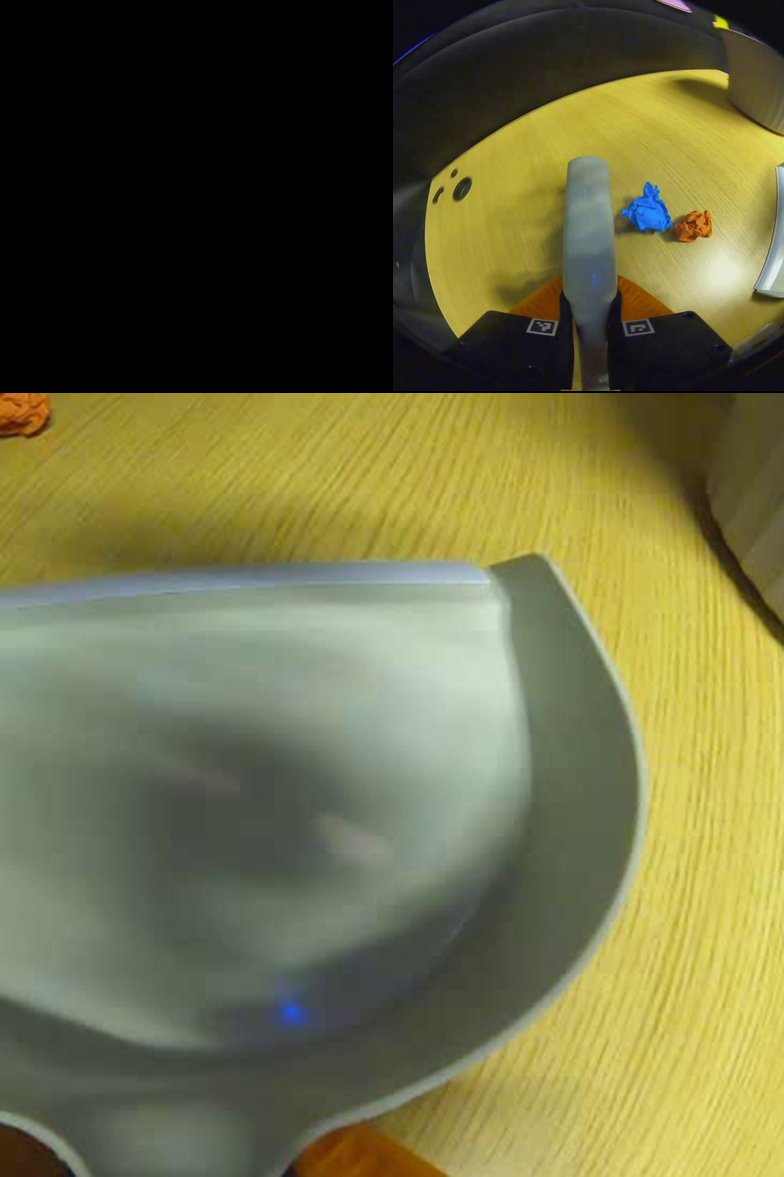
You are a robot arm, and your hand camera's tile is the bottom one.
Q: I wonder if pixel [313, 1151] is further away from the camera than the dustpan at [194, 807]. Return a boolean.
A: False
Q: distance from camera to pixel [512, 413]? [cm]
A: 25.6
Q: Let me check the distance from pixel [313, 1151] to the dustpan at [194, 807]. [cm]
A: 9.1
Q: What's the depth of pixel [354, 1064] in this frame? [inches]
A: 4.9
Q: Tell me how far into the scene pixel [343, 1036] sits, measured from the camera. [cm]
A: 13.9
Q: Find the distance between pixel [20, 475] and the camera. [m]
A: 0.197
